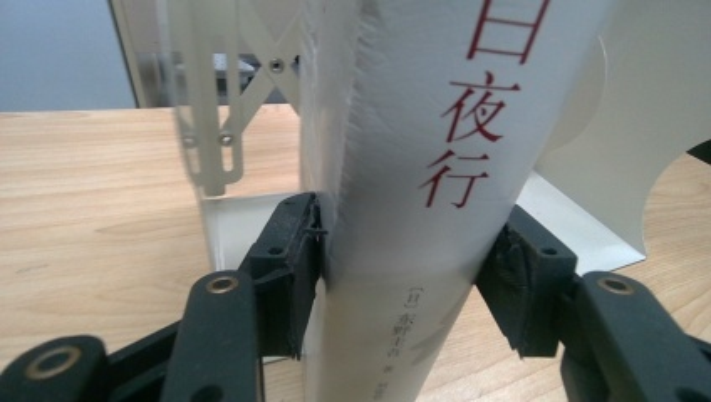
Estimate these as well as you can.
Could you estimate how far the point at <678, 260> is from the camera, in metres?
0.291 metres.
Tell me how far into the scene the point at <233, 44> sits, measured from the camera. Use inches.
8.1 inches.
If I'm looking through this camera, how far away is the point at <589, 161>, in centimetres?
31.2 centimetres.
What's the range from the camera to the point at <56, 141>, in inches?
12.0 inches.
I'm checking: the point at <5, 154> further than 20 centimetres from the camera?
Yes.
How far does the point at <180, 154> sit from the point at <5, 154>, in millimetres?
125 millimetres.
